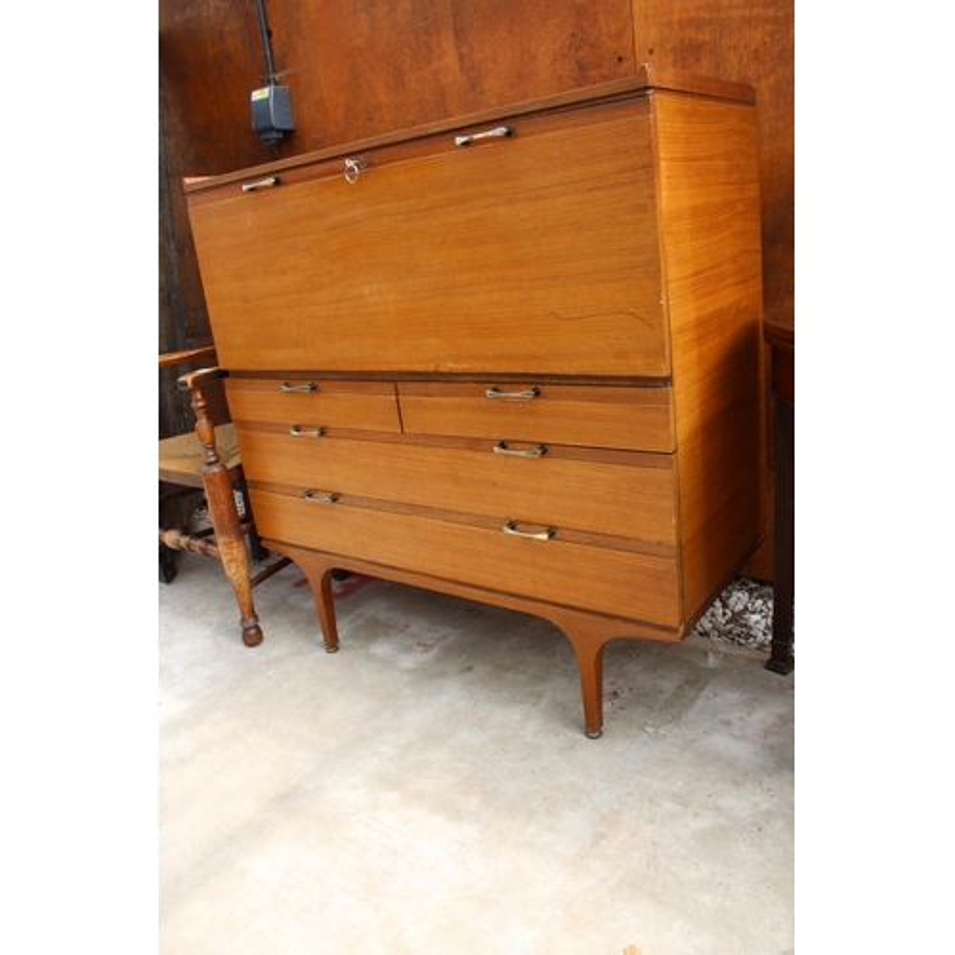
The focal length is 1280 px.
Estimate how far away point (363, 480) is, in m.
2.622
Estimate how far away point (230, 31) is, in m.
3.304
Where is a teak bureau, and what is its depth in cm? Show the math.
Pixel: (507, 356)
Endpoints: (209, 310), (759, 390)
Size in pixels = sqrt((759 - 209)^2 + (390 - 310)^2) = 556 px
Real size ≈ 99.7 cm
Distance = focal length * real size / size in pixels = 1280 * 99.7 / 556 = 229.5 cm
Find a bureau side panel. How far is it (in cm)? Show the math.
Pixel: (711, 331)
Endpoints: (707, 102), (719, 587)
Size in pixels = sqrt((719 - 707)^2 + (587 - 102)^2) = 485 px
Real size ≈ 85.7 cm
Distance = focal length * real size / size in pixels = 1280 * 85.7 / 485 = 226.2 cm
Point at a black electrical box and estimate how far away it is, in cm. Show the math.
Pixel: (272, 113)
Endpoints: (270, 144), (272, 86)
Size in pixels = sqrt((272 - 270)^2 + (144 - 86)^2) = 58 px
Real size ≈ 14.2 cm
Distance = focal length * real size / size in pixels = 1280 * 14.2 / 58 = 313.4 cm
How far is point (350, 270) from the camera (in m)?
2.426
